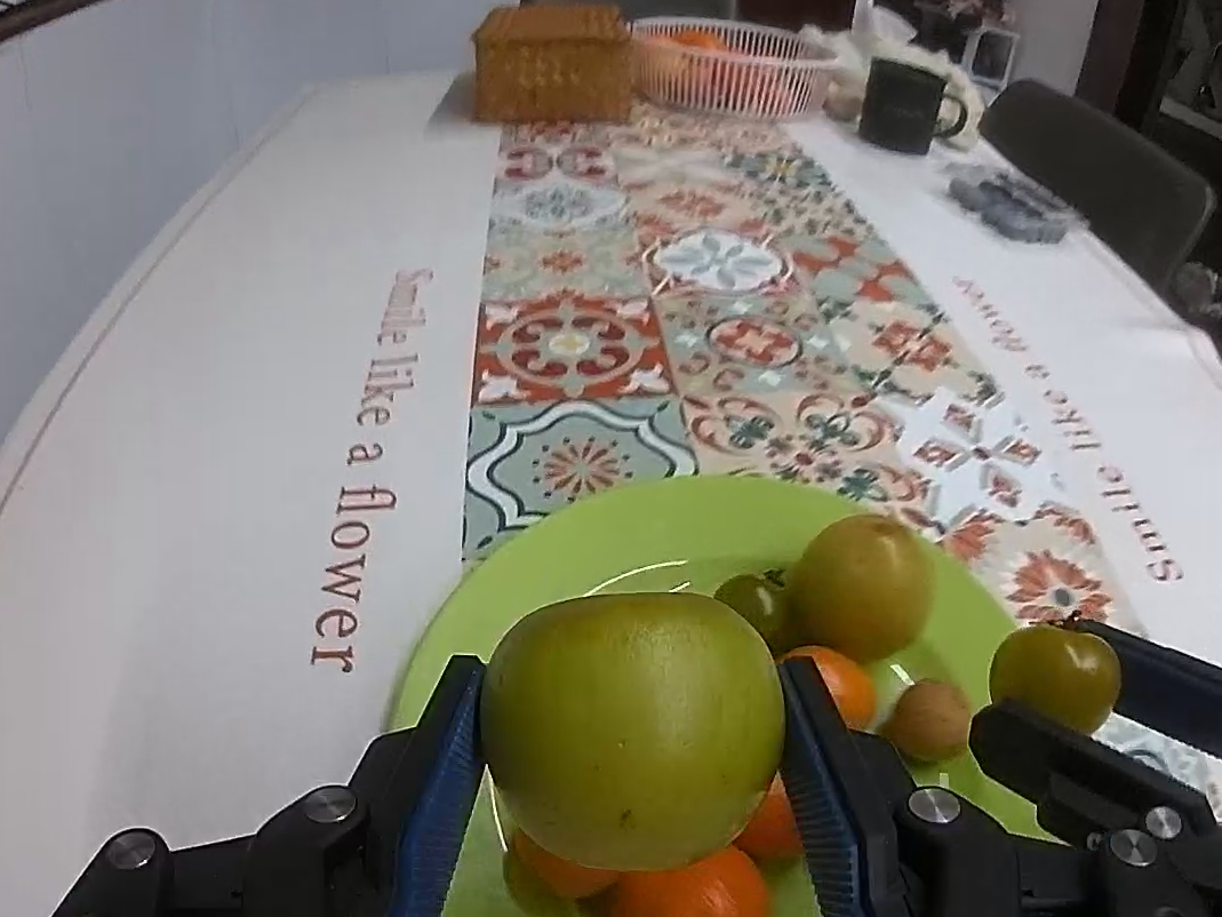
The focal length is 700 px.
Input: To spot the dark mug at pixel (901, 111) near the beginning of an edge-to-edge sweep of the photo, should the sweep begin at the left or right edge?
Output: Right
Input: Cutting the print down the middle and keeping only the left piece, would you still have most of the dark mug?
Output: No
